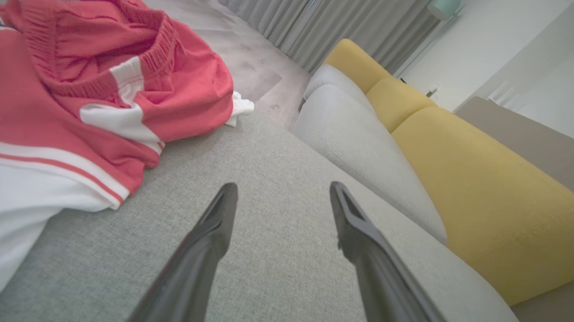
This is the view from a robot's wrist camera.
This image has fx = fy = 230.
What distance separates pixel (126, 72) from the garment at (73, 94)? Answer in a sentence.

The garment at (73, 94) lies at a distance from pixel (126, 72) of about 3.5cm.

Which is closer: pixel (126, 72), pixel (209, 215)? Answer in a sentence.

Looking at pixel (126, 72) and pixel (209, 215), the camera sits closer to pixel (209, 215).

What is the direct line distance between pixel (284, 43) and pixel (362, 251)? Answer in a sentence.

The distance separating pixel (284, 43) and pixel (362, 251) is roughly 375.4cm.

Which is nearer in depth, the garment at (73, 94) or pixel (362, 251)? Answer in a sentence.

In the depth comparison of the garment at (73, 94) and pixel (362, 251), the closer one is pixel (362, 251).

